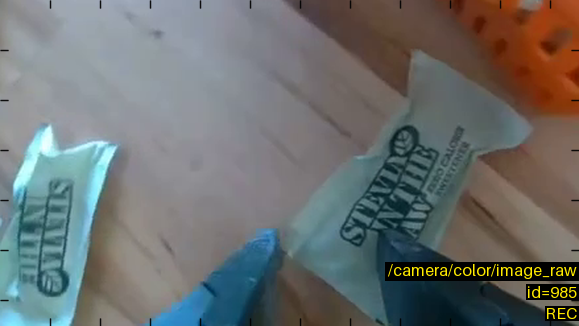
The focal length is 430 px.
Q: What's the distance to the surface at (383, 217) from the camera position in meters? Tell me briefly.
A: That's 0.088 meters.
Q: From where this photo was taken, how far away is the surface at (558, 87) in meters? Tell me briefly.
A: Somewhere near 0.077 meters.
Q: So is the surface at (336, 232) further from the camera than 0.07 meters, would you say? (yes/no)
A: yes
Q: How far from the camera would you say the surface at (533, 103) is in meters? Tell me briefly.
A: The depth is 0.084 meters.
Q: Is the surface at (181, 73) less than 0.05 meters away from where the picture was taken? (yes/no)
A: no
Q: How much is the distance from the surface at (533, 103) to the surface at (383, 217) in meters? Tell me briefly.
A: Best guess: 0.037 meters.
